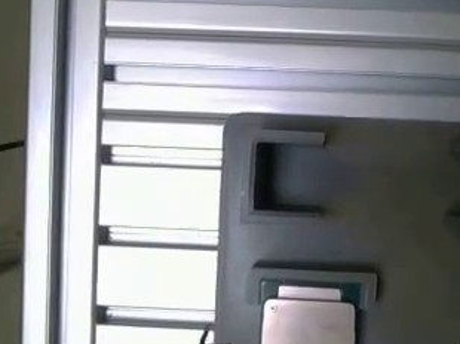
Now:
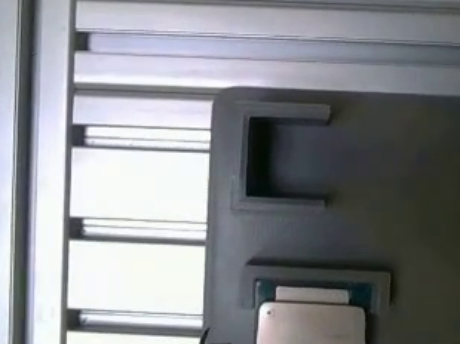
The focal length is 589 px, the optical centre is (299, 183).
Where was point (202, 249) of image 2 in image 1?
[215, 253]
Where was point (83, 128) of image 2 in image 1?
[110, 148]
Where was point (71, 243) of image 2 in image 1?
[100, 249]
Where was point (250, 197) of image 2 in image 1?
[256, 211]
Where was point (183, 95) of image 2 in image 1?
[198, 119]
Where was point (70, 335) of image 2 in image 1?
[99, 328]
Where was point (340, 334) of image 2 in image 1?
[333, 326]
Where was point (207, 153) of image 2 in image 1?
[219, 169]
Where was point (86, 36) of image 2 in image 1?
[113, 68]
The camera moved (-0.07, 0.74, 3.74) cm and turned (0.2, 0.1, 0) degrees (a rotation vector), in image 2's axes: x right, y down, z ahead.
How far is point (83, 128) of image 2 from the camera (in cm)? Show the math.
Match in image 1: (110, 148)
Lens distortion: small
Without the rotation = (110, 148) rotated by (-0.2, -0.1, 0) degrees = (109, 150)
Disparity in x = 109 - 83 = 26 px
Pixels from centre = 109 - 299 = -190 px
Depth = (focal length * move right - pixels from centre * move ahead) / disparity = (589 * (-0.07) - (-190) * 3.74) / 26 = (-41.23 - (-710.6)) / 26 = 669.37 / 26 = 25.7 cm
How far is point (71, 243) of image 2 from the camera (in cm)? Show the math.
Match in image 1: (100, 249)
Lens distortion: small
Without the rotation = (100, 249) rotated by (-0.2, -0.1, 0) degrees = (99, 251)
Disparity in x = 99 - 71 = 28 px
Pixels from centre = 99 - 299 = -200 px
Depth = (focal length * move right - pixels from centre * move ahead) / disparity = (589 * (-0.07) - (-200) * 3.74) / 28 = (-41.23 - (-748)) / 28 = 706.77 / 28 = 25.2 cm
